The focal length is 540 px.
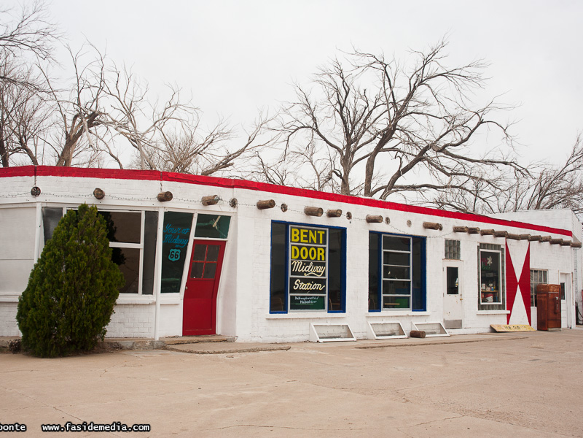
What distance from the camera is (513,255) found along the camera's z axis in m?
20.2

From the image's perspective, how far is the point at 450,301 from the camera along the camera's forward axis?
1767 cm

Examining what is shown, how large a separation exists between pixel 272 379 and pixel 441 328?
33.0 feet

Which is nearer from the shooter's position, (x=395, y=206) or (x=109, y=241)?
(x=109, y=241)

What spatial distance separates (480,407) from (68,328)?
6941 millimetres

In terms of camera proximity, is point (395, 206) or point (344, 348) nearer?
point (344, 348)

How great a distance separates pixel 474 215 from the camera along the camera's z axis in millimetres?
18800

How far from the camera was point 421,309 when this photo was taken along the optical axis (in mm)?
16775

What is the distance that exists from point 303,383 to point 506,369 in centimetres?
449

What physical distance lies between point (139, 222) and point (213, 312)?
2.70m

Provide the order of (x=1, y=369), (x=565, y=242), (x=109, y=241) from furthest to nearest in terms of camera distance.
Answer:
(x=565, y=242) → (x=109, y=241) → (x=1, y=369)

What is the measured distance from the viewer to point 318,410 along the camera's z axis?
254 inches

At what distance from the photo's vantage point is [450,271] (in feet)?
58.3

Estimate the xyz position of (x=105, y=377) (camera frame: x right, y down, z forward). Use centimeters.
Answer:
(-269, 229, 783)

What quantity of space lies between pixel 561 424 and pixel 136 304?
808 centimetres

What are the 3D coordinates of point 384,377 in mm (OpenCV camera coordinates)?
(1504, 2567, 8848)

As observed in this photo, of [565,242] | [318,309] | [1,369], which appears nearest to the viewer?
[1,369]

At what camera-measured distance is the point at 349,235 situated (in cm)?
1469

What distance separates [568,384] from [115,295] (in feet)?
26.4

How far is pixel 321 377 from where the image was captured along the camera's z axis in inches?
342

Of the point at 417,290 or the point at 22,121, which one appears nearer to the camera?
the point at 417,290

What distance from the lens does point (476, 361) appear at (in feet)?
37.0

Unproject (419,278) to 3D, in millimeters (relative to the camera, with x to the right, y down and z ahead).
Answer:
(3946, 1833, 16884)
